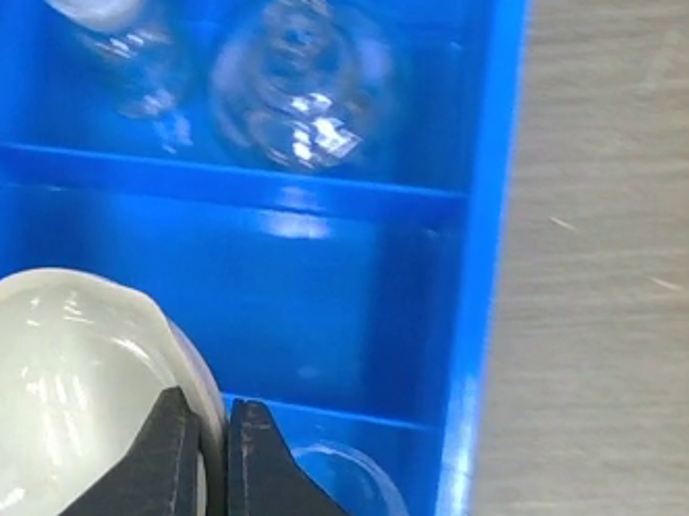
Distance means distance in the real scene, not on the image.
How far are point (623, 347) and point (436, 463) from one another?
12.8 cm

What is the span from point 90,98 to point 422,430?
8.14 inches

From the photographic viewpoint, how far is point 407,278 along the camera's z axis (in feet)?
1.135

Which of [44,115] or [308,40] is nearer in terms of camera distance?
[308,40]

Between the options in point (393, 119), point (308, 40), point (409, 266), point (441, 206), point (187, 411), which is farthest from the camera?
point (409, 266)

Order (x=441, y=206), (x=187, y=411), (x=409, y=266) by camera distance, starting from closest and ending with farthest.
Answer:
1. (x=187, y=411)
2. (x=441, y=206)
3. (x=409, y=266)

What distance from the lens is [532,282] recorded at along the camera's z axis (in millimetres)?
353

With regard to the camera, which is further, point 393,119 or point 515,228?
point 515,228

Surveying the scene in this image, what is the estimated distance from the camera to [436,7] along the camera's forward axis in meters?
0.328

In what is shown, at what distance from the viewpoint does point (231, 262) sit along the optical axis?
1.137 feet

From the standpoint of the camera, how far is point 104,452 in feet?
0.500

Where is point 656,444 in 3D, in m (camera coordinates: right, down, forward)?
(0.126, 0.076, 0.344)

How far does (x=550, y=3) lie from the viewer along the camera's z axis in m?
0.374

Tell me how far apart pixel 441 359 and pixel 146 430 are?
174mm

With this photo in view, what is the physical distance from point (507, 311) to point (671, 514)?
0.104 metres

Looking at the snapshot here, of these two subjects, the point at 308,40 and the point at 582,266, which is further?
the point at 582,266

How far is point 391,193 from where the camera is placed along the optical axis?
0.973 feet

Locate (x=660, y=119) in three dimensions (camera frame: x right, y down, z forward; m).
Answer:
(0.131, -0.057, 0.367)

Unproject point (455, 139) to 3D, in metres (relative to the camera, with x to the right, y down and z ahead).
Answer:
(0.041, -0.044, 0.320)

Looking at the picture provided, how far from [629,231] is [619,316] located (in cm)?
3.6

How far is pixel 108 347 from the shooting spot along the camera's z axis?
14.7 centimetres

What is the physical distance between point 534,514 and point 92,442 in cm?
23.5

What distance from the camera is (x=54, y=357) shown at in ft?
0.487
